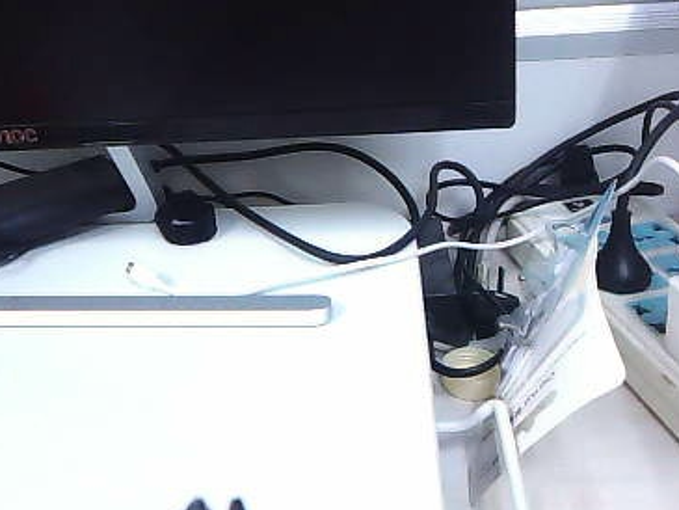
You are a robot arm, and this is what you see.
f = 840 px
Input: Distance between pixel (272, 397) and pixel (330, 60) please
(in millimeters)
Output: 171
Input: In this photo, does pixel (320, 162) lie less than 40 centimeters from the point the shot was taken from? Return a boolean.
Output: False
